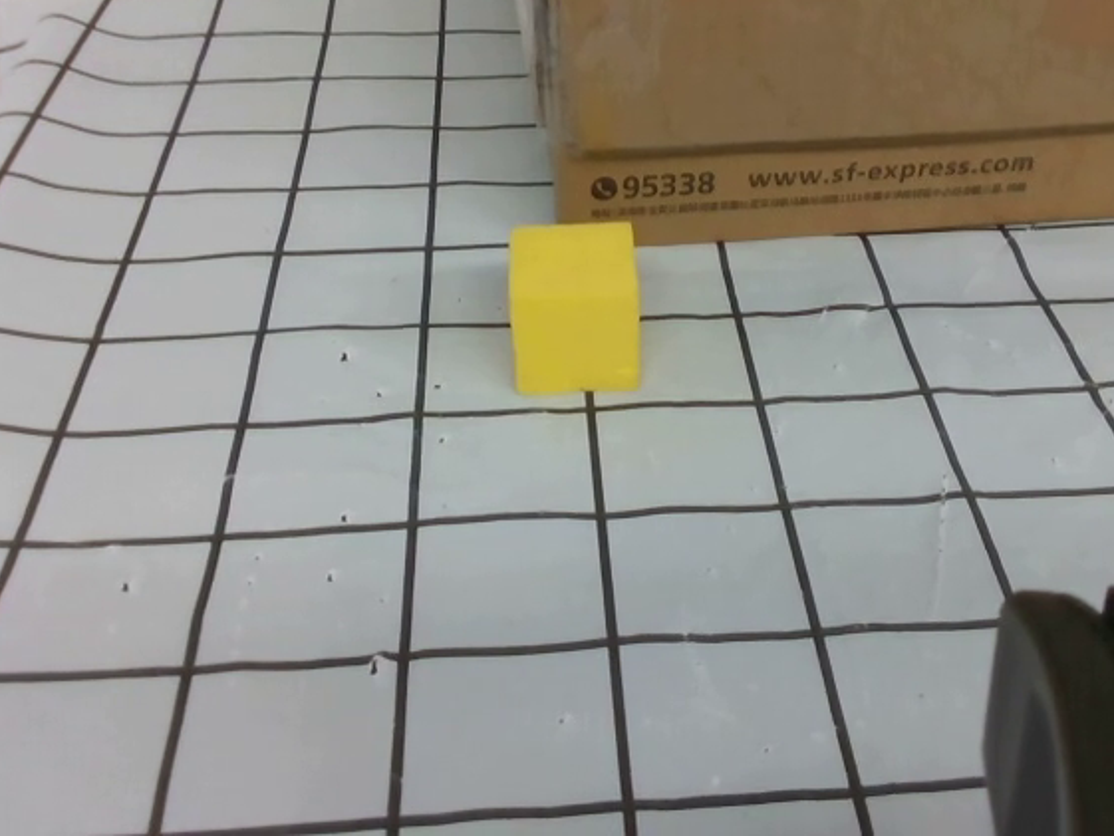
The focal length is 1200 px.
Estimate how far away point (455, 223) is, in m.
0.411
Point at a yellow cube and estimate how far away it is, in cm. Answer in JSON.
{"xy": [576, 306], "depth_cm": 32.8}
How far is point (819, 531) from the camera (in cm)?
31.0
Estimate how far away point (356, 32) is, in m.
0.515
